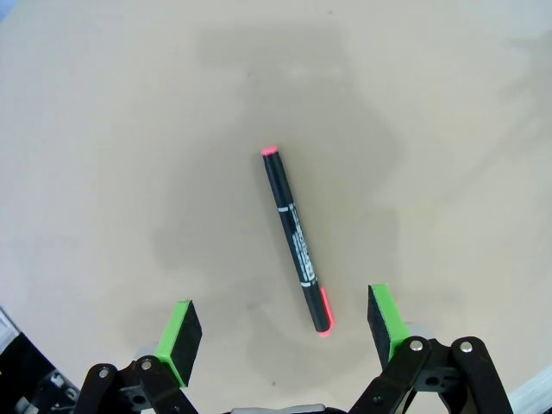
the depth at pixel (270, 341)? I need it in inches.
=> 9.0 inches
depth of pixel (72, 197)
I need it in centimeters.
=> 19.1 centimeters
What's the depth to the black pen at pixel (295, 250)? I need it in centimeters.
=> 18.7 centimeters
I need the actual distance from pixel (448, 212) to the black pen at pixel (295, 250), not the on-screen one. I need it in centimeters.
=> 10.4 centimeters
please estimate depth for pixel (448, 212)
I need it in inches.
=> 7.3 inches
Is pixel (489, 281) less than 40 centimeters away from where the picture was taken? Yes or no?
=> Yes
